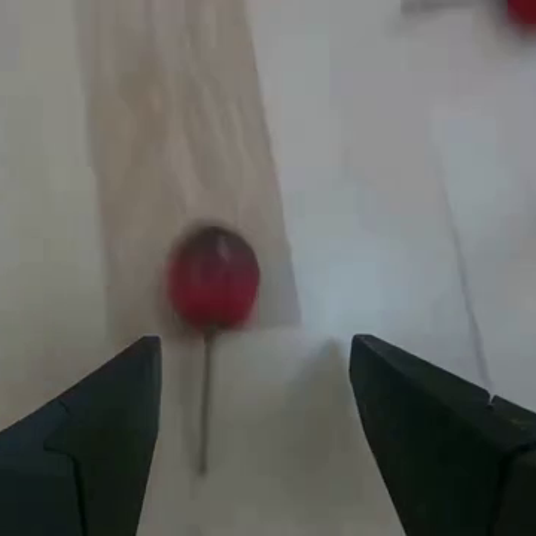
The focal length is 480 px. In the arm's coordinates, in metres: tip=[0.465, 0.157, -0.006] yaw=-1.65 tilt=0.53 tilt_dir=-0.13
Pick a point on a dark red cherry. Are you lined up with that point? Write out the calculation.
Dark red cherry: at (213, 279)
Where the gripper would land: (255, 352)
Offset right in the image ≈ -0.010 m
Offset up in the image ≈ 0.016 m
Image right, in the arm's axes = (cos(yaw), sin(yaw)) = (cos(-1.65), sin(-1.65)) = (-0.079, -0.997)
Image up, in the arm's axes = (-sin(yaw), cos(yaw)) = (0.997, -0.079)
Move = offset right · image right + offset up · image up = -0.010 · (-0.079, -0.997) + 0.016 · (0.997, -0.079) = (0.017, 0.009) m
New position = tip + move = (0.465, 0.157) + (0.017, 0.009) = (0.482, 0.166) m
Distance to move = √(0.017² + 0.009²) = 0.019 m
Lined up (within 0.02 m)? 0.019 < 0.02, so yes
